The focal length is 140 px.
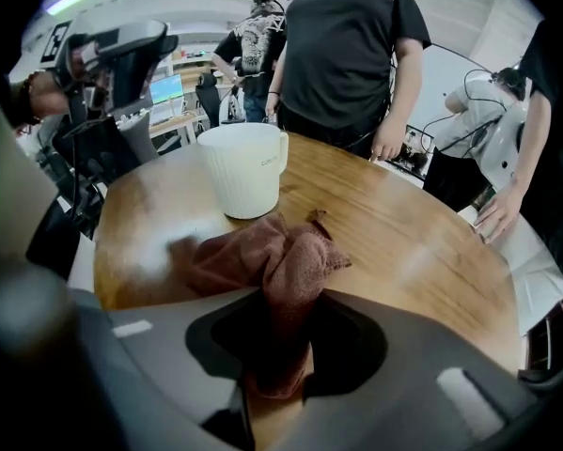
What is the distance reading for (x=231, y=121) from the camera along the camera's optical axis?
1.160 m

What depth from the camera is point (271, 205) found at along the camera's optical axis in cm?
18.7

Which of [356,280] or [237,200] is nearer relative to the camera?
[356,280]

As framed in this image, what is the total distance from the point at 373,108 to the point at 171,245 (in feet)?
1.935

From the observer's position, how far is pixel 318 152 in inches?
13.12

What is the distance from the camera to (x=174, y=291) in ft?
0.394

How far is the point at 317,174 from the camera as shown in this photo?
26.2 cm

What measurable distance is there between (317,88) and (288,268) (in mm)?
480

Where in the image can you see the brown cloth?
(285, 261)

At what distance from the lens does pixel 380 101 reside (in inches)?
11.50

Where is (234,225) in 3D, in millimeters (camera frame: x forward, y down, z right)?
(177, 0, -60)

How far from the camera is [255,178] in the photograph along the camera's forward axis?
14.4 cm

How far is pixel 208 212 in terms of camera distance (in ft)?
0.625

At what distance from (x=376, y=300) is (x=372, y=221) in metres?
0.113

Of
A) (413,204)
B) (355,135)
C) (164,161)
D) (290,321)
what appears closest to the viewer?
(290,321)

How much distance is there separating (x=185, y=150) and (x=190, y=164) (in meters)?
0.121

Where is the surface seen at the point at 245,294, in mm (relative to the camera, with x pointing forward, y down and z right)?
(81, 42, -22)

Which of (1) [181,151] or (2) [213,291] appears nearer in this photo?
(2) [213,291]
